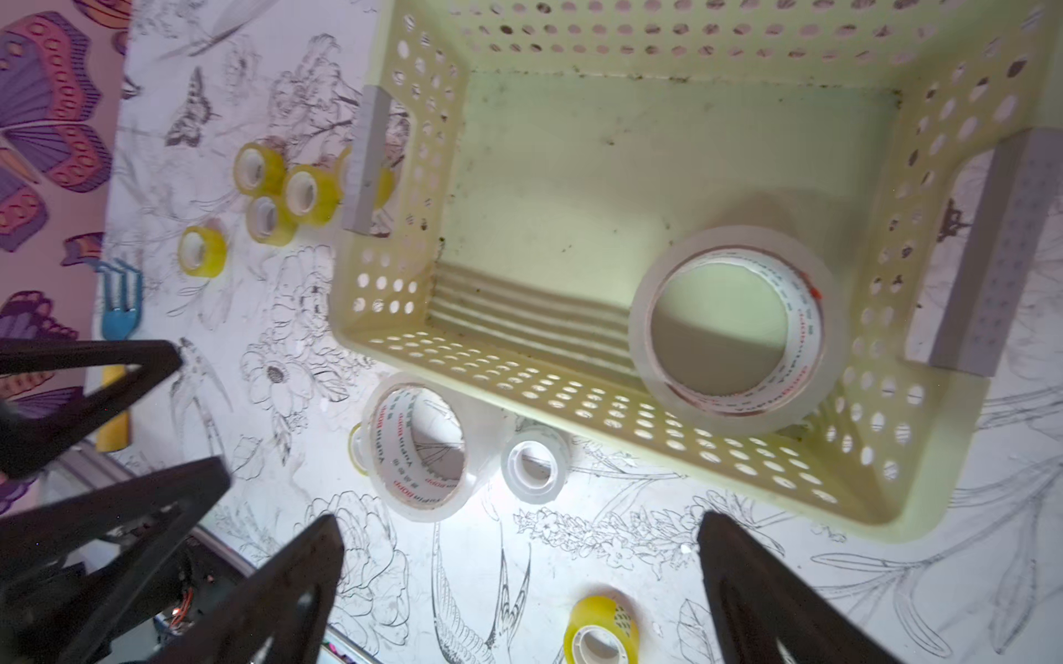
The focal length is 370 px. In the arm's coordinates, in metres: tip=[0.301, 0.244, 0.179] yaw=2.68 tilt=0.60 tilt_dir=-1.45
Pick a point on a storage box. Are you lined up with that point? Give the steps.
Storage box: pixel (575, 397)
Spot straight below the gripper: (588, 446)
Error right in the image ≈ -0.014 m
Error up in the image ≈ 0.017 m
Image right, in the arm's axes = (cos(yaw), sin(yaw)) = (cos(2.68), sin(2.68)) = (-0.895, 0.445)
Image up, in the arm's axes = (-sin(yaw), cos(yaw)) = (-0.445, -0.895)
Move = error right * image right + error up * image up = -0.014 * (-0.895, 0.445) + 0.017 * (-0.445, -0.895) = (0.005, -0.021) m
Goal = tip + move = (0.301, 0.244) + (0.005, -0.021) = (0.306, 0.223) m
Distance to move = sqrt(0.005^2 + (-0.021)^2) = 0.022 m
Lined up (within 0.02 m)? 0.022 >= 0.02, so no
